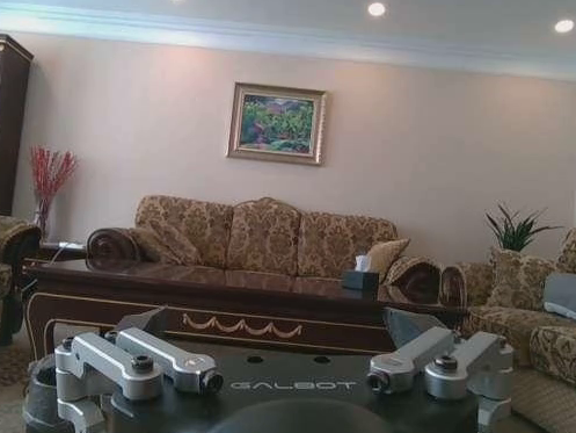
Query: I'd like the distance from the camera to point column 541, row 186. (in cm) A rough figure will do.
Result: 380cm.
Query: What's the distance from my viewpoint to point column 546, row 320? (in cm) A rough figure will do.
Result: 195cm.
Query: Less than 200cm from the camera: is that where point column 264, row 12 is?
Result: No.
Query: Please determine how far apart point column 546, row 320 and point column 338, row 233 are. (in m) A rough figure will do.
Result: 1.60m.
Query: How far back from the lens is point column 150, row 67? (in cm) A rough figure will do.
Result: 366cm.
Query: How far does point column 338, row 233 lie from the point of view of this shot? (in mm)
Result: 3361mm.
